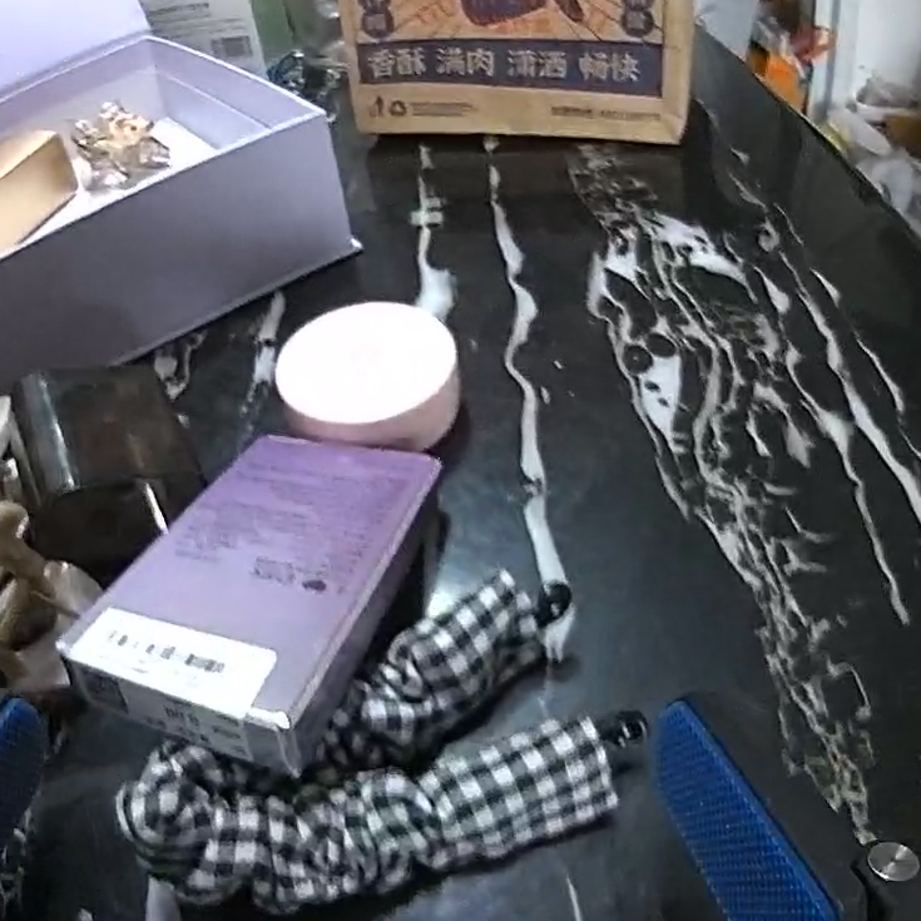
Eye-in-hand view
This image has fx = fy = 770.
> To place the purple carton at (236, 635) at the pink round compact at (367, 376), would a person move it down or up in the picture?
Up
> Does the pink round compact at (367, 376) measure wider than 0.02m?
Yes
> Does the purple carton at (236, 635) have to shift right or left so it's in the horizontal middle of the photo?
Right
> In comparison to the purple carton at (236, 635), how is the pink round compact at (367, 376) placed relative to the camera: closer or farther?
Farther
